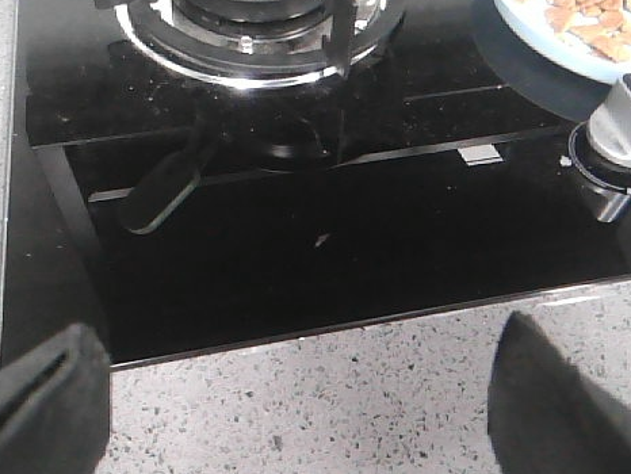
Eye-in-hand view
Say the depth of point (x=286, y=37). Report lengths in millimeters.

386 millimeters.

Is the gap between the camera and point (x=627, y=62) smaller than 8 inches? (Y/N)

N.

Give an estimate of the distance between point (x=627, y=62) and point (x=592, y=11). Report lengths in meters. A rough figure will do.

0.05 meters.

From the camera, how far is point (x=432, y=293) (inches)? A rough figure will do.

12 inches.

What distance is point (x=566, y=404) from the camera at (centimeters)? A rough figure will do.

9 centimeters.

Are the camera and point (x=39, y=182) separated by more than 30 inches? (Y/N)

N.

